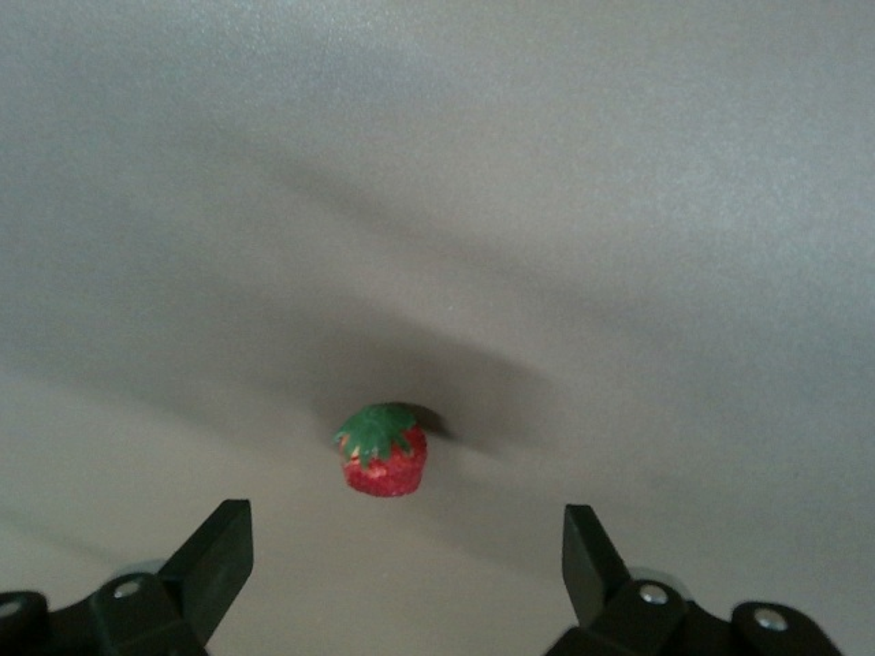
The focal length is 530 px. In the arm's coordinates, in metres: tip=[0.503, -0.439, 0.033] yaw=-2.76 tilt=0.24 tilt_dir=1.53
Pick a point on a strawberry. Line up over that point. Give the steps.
Strawberry: pixel (380, 440)
Where the gripper would land: (419, 488)
Gap right in the image ≈ -0.012 m
Gap up in the image ≈ 0.020 m
Image right, in the arm's axes = (cos(yaw), sin(yaw)) = (cos(-2.76), sin(-2.76)) = (-0.928, -0.372)
Image up, in the arm's axes = (-sin(yaw), cos(yaw)) = (0.372, -0.928)
Move = gap right × image right + gap up × image up = -0.012 × (-0.928, -0.372) + 0.020 × (0.372, -0.928) = (0.019, -0.014) m
Target = tip + move = (0.503, -0.439) + (0.019, -0.014) = (0.522, -0.453) m
Distance to move = √(0.019² + (-0.014)²) = 0.024 m
Lined up to begin with (within 0.02 m)? 0.024 ≥ 0.02, so no
